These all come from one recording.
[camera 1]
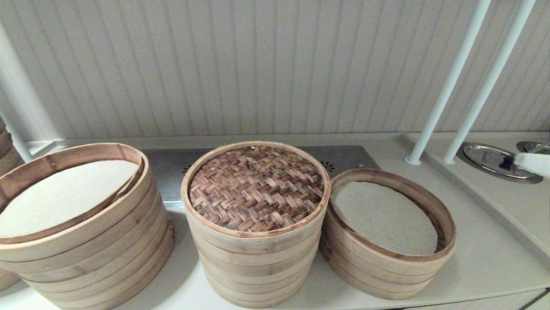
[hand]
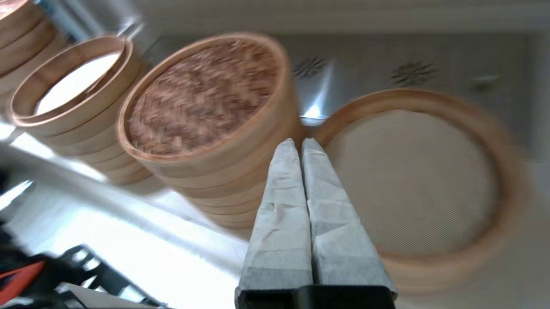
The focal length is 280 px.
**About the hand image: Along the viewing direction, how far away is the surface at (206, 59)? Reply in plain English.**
Approximately 42.5 cm.

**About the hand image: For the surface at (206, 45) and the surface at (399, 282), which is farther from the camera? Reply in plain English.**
I'd go with the surface at (206, 45).

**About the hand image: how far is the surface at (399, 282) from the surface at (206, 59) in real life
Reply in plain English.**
Around 39.6 cm.

